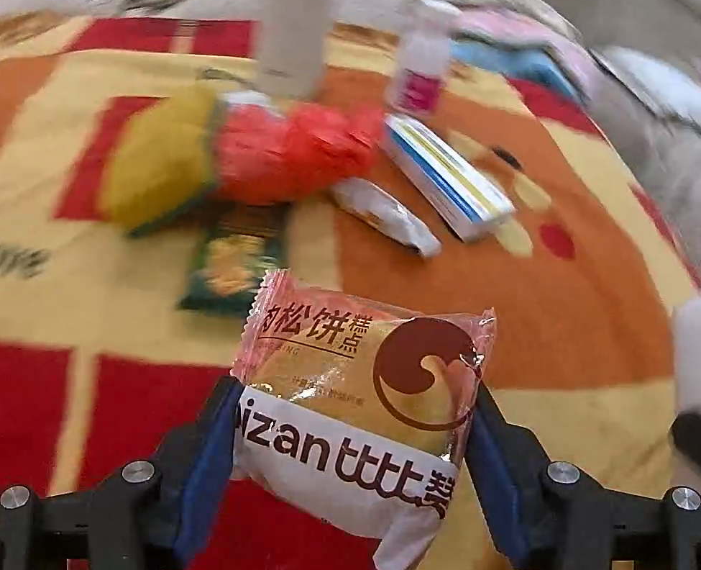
Q: How far does the camera sit from the long medicine box seen at (446, 175)? I need it in inches.
A: 11.5 inches
Q: How far does the camera sit from the white pill bottle seen at (421, 60)? I need it in inches.
A: 13.7 inches
Q: depth check: the pale flask seen at (299, 9) vs the yellow sponge seen at (159, 168), which is farther
A: the pale flask
Q: In this image, which is closer: the crumpled red plastic bag seen at (295, 153) or the spot at (662, 155)?
A: the crumpled red plastic bag seen at (295, 153)
Q: Depth-wise, the small silvery sachet seen at (389, 214) or the green snack wrapper seen at (231, 265): which comes first?
A: the green snack wrapper
Q: Between the spot at (347, 216) and the pastry packet seen at (356, 409), which is further from where the shot was taken?
A: the spot at (347, 216)
Q: Is it the blanket seen at (565, 315) or the spot at (611, 120) that's farther from the camera?
A: the spot at (611, 120)
